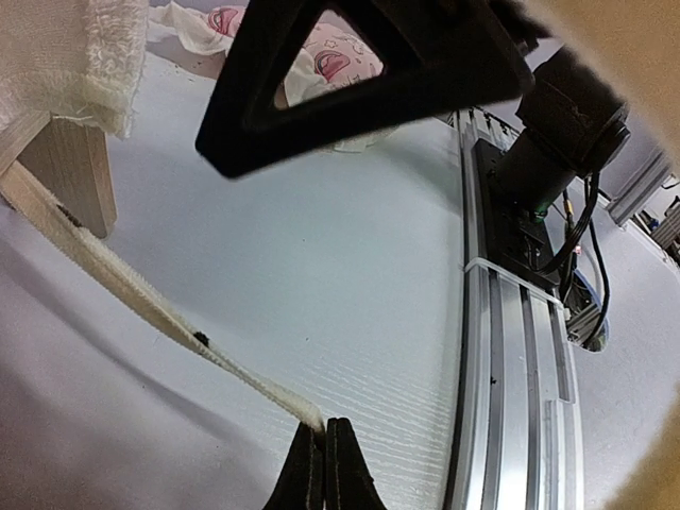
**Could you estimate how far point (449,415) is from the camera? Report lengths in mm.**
Depth: 166 millimeters.

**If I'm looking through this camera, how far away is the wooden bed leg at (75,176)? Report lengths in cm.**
Approximately 12.2 centimeters.

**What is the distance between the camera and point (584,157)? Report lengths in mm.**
Depth: 219 millimeters.

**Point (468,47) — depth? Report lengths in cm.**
6.3 centimeters from the camera.

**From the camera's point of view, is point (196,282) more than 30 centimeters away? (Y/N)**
N

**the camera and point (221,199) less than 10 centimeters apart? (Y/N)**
N

